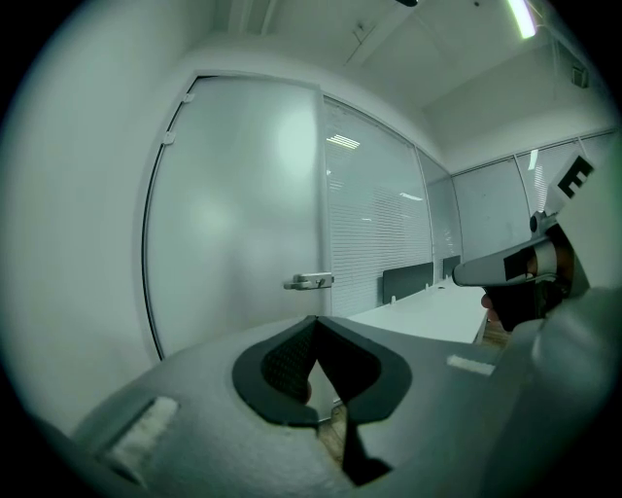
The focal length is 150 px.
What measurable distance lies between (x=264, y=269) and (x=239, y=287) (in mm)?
138

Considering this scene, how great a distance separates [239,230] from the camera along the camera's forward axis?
609 millimetres

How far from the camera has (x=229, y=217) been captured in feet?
1.95

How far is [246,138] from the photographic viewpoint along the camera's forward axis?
62.4cm

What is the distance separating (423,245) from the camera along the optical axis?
3.839ft

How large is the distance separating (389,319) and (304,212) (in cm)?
72.8

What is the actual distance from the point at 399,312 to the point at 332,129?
4.106 ft

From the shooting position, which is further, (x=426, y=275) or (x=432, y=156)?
(x=432, y=156)

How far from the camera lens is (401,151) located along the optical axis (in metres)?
1.16

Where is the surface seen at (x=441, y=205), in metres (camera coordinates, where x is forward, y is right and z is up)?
(1.437, 1.593, 0.499)

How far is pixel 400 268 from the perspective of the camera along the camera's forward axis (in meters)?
0.93

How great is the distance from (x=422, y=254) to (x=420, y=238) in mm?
144

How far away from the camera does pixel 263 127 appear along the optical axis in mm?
661

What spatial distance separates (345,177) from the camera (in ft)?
2.79

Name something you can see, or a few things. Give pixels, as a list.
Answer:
- handle (308, 281)

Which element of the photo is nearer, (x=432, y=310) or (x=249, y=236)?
(x=249, y=236)

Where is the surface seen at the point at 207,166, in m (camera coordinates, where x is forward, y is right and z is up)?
(0.550, -0.492, 0.371)
